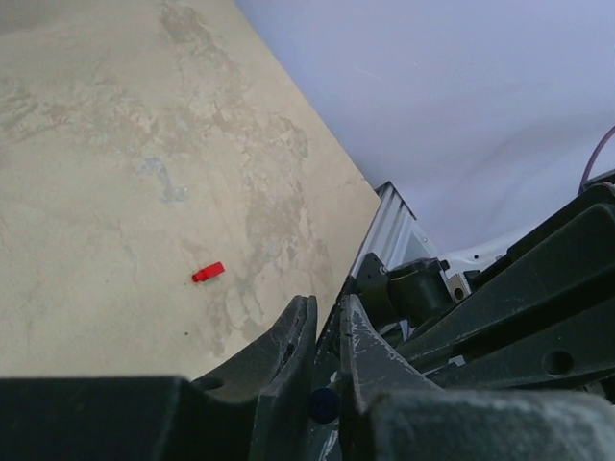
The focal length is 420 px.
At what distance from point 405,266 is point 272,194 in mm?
201

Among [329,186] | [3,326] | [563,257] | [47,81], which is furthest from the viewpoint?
[329,186]

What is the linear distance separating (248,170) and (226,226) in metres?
0.097

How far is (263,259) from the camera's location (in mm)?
513

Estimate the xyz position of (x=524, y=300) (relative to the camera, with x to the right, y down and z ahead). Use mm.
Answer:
(78, 25, 140)

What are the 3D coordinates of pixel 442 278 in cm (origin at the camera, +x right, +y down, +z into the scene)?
(16.6, 5.8, 49.3)

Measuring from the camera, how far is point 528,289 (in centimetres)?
14.0

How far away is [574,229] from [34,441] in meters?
0.154

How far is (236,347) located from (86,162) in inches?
9.00

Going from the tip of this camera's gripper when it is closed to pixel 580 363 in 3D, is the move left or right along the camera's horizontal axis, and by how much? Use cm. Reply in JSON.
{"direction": "right", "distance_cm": 8.1}

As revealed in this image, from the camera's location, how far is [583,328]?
0.418 feet

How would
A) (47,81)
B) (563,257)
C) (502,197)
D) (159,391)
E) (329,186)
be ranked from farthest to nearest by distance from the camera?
(502,197), (329,186), (47,81), (563,257), (159,391)

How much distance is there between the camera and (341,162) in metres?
0.725

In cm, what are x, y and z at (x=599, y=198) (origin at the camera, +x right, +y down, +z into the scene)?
(10.4, -1.2, 13.7)

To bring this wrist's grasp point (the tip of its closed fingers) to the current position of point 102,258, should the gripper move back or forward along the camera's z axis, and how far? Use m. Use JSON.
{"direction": "forward", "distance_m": 0.231}

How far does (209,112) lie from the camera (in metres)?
0.542

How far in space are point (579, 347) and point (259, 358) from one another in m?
0.108

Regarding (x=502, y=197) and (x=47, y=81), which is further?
(x=502, y=197)

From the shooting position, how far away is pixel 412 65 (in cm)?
65.8

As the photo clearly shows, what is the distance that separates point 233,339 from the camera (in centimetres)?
44.2

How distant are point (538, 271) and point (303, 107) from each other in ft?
2.012

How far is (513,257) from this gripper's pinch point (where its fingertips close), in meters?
0.081

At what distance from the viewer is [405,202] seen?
82.1cm

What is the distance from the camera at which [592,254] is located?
130mm

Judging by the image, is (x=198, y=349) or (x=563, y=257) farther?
(x=198, y=349)

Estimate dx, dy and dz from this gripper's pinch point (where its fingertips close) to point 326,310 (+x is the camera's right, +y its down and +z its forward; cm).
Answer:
(1.8, 8.3, 41.1)

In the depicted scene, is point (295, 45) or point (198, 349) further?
point (295, 45)
